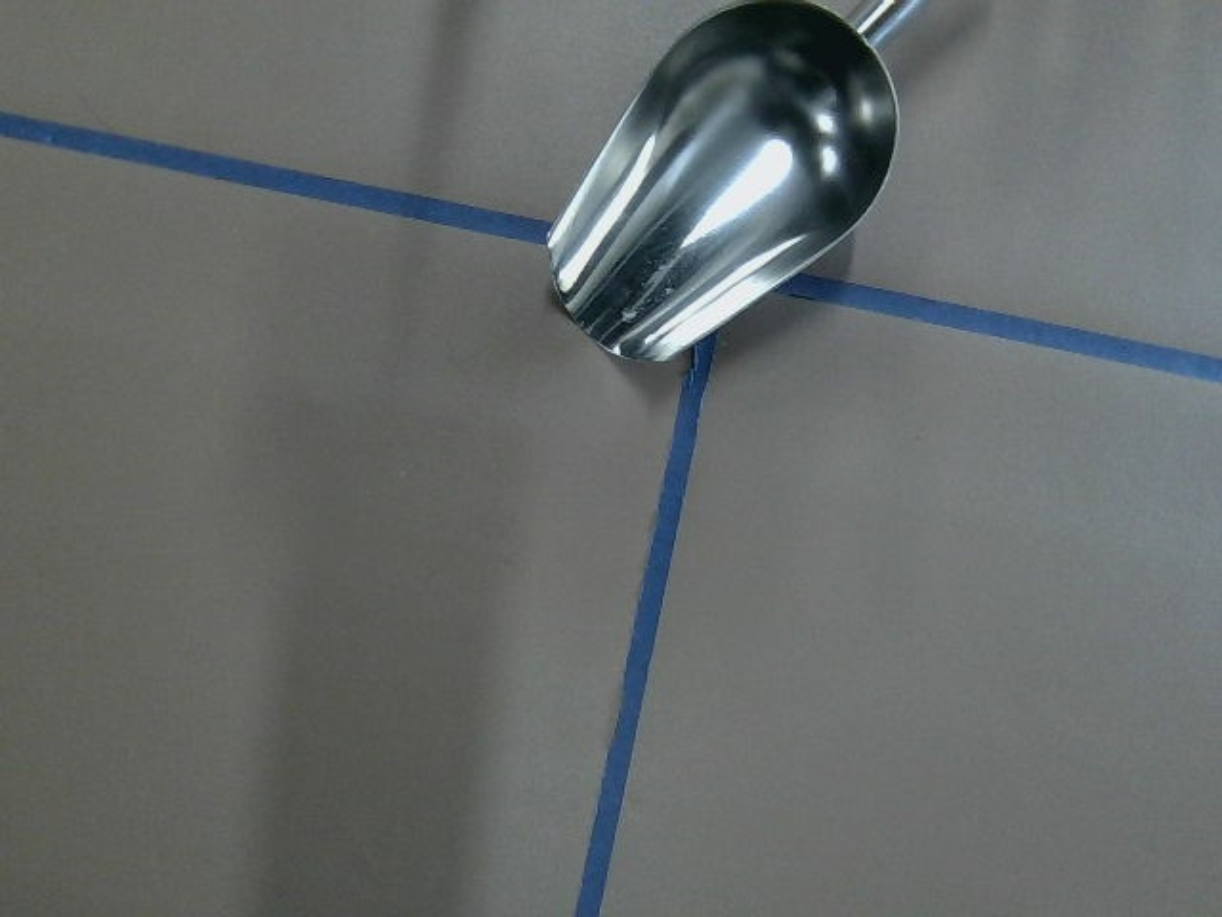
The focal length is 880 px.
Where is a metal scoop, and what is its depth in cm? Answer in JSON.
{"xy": [749, 153], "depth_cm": 34.7}
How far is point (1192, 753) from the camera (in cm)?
37.2
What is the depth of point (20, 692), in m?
0.372
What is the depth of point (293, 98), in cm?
37.2
